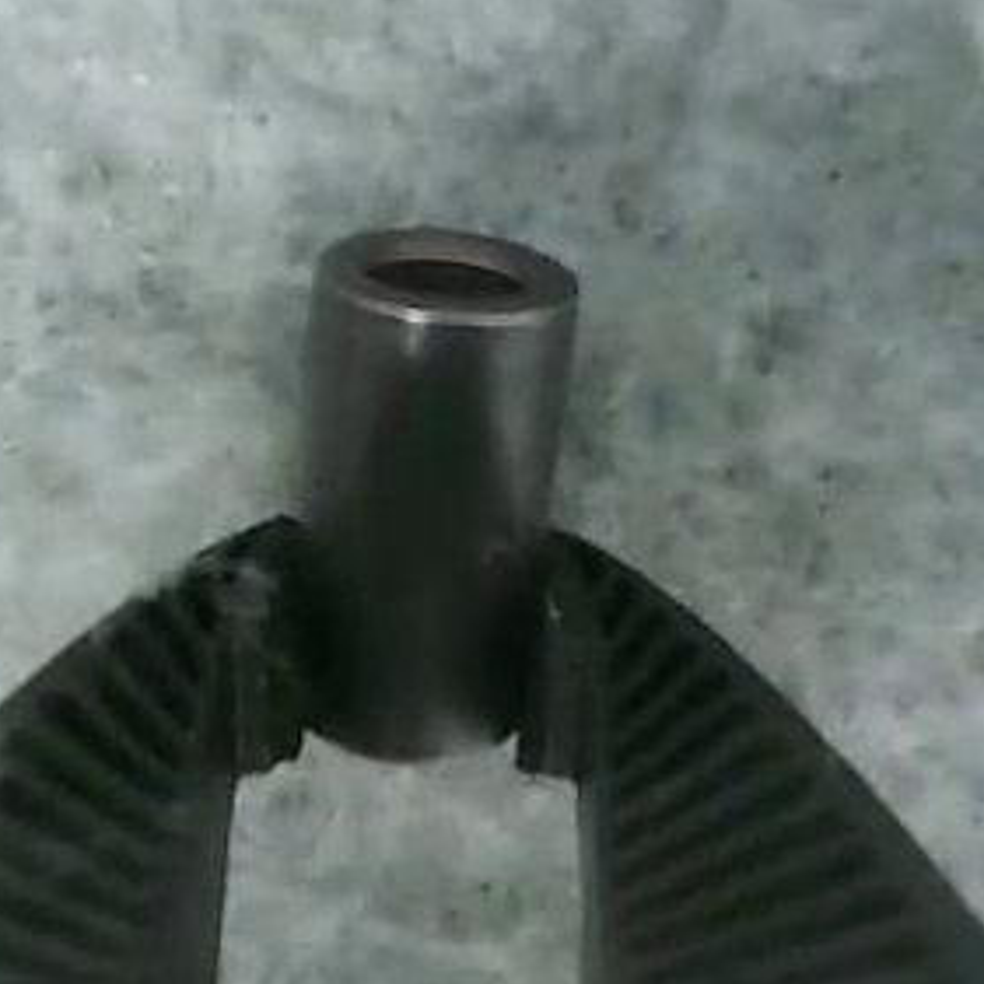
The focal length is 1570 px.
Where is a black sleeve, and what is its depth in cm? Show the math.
Pixel: (432, 428)
Edge pixels: (394, 759), (451, 230)
Apparent size = √((451 − 394)² + (759 − 230)²) = 532 px
Physical size ≈ 3.9 cm
Distance from the camera = focal length × physical size ÷ apparent size = 1570 × 3.9 ÷ 532 = 11.5 cm
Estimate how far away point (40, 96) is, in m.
0.120
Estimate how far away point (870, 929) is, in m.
0.088
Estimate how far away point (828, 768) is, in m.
0.100
